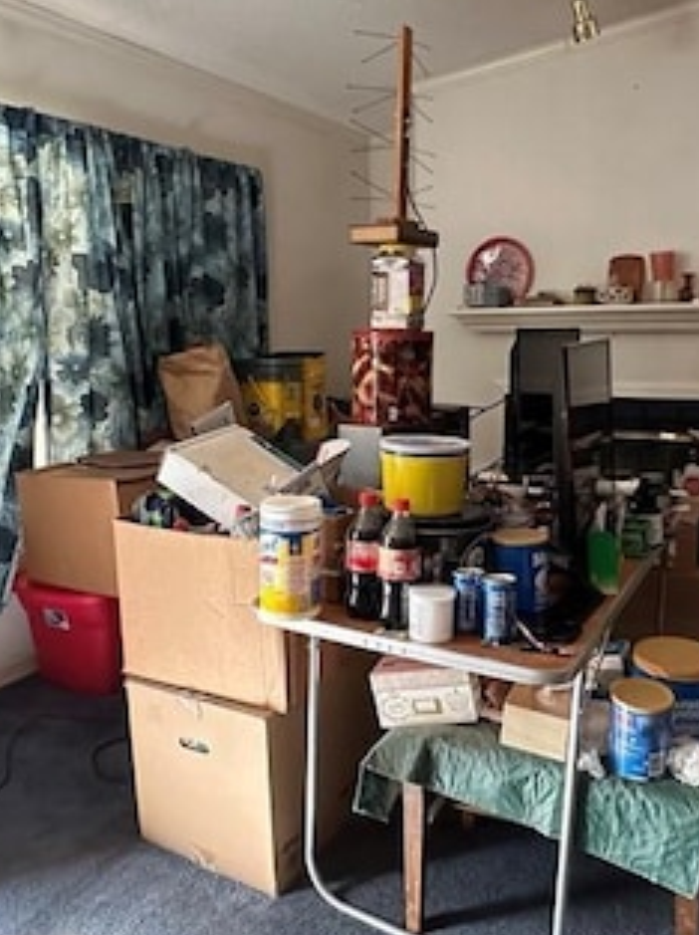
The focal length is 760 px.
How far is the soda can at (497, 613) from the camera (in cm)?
127.8
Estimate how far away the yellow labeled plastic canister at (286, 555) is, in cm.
138.6
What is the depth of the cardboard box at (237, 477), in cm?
163.0
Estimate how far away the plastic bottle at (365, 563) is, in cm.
138.4
